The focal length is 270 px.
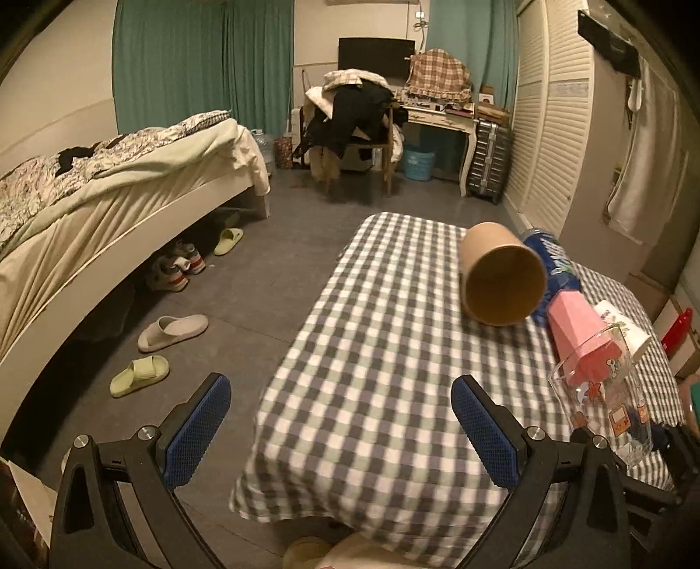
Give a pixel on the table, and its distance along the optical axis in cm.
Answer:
(372, 350), 21.7 cm

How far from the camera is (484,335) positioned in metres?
0.232

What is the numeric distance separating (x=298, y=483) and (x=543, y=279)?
267 millimetres

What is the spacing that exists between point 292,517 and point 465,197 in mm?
2411

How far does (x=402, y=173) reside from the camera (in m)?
2.370

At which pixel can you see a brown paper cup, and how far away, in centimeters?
[498,276], 27.5 centimeters

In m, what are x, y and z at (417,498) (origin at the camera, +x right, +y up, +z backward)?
(0.047, -0.123, -0.128)

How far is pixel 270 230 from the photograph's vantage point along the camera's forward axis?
1.458 metres

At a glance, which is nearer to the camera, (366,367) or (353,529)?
(353,529)

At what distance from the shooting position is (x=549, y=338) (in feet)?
0.741

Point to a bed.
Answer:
(109, 196)

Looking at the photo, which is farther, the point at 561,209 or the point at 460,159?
the point at 460,159

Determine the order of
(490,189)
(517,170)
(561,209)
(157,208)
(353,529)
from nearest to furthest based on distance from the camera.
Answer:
1. (353,529)
2. (157,208)
3. (561,209)
4. (517,170)
5. (490,189)

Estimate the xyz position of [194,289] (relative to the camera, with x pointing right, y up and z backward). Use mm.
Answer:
(-651, 41, -1064)

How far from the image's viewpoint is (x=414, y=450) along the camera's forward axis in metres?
0.153

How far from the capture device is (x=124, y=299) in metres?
0.929

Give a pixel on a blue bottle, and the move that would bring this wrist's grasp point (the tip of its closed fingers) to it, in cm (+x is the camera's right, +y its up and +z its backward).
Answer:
(553, 258), offset (23.8, 8.0, -10.0)

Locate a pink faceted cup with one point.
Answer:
(577, 332)

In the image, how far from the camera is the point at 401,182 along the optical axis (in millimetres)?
2197

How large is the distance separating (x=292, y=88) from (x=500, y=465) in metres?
3.335

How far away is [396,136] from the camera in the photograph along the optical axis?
158.3 centimetres

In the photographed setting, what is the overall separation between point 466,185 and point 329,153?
3.961 ft
